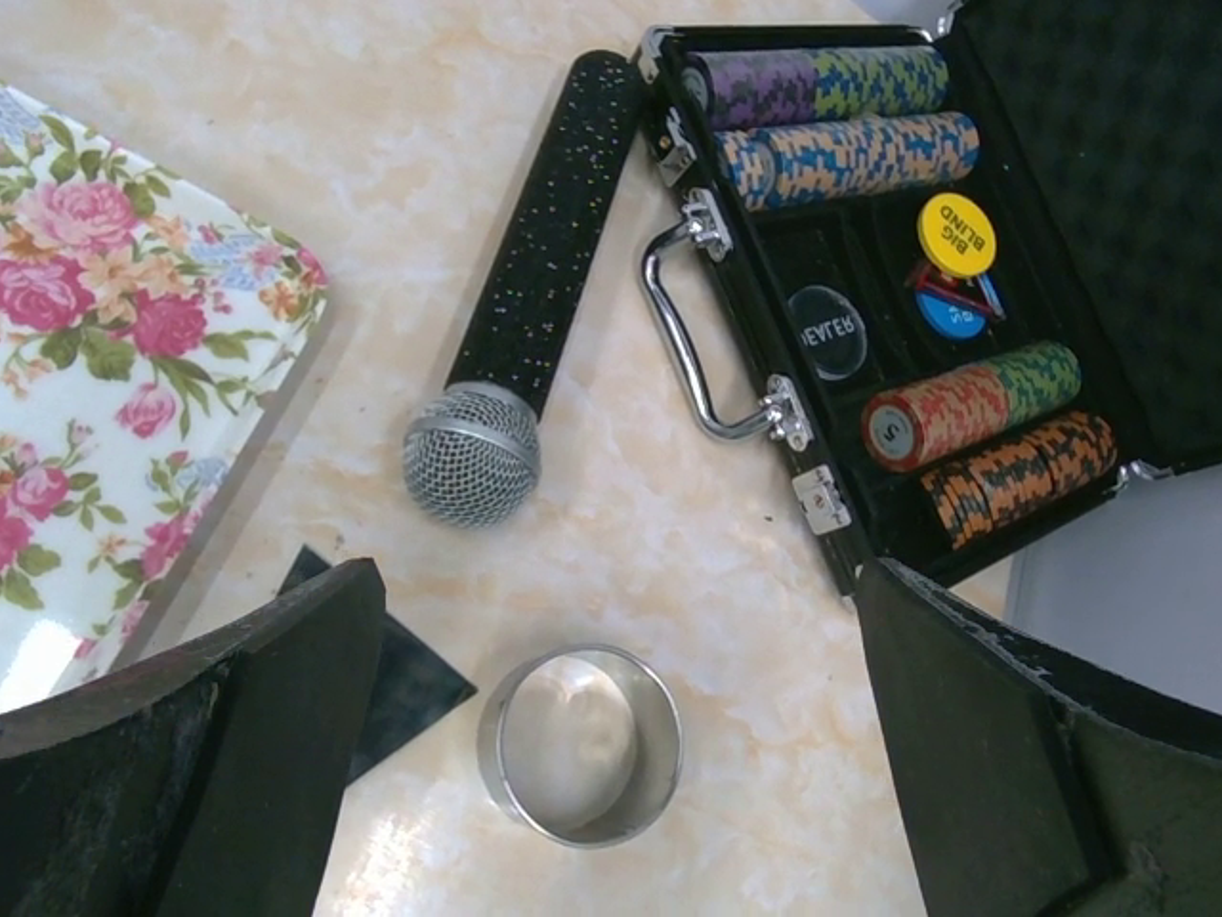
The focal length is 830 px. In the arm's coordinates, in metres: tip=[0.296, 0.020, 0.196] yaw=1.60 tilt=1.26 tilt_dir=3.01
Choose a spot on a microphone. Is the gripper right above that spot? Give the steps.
Microphone: at (529, 308)
Spot straight below the gripper: (415, 674)
Error right in the image ≈ 0.025 m
Error up in the image ≈ 0.140 m
Image right, in the arm's axes = (cos(yaw), sin(yaw)) = (cos(1.60), sin(1.60)) = (-0.029, 1.000)
Image up, in the arm's axes = (-sin(yaw), cos(yaw)) = (-1.000, -0.029)
Move = error right × image right + error up × image up = 0.025 × (-0.029, 1.000) + 0.140 × (-1.000, -0.029) = (-0.141, 0.021) m
Goal = tip + move = (0.296, 0.020) + (-0.141, 0.021) = (0.155, 0.041) m
Length of the move = √((-0.141)² + 0.021²) = 0.143 m
Lined up (within 0.02 m)? 0.143 ≥ 0.02, so no
